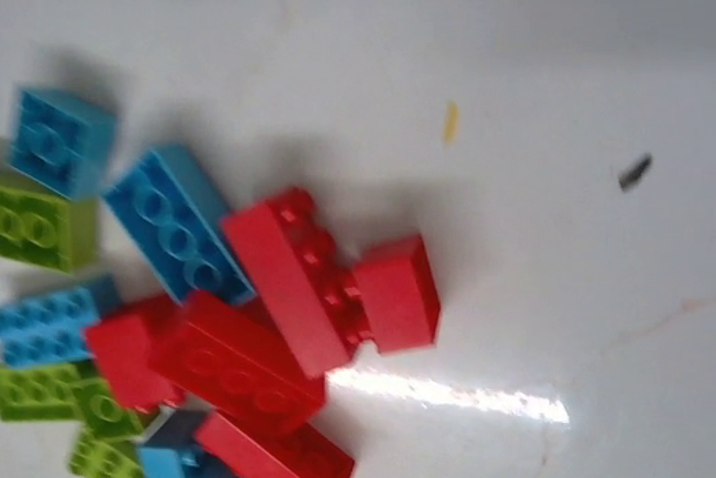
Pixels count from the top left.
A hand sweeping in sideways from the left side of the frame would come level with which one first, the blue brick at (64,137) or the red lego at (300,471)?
The blue brick.

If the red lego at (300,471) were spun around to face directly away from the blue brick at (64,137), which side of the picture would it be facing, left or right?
Right.

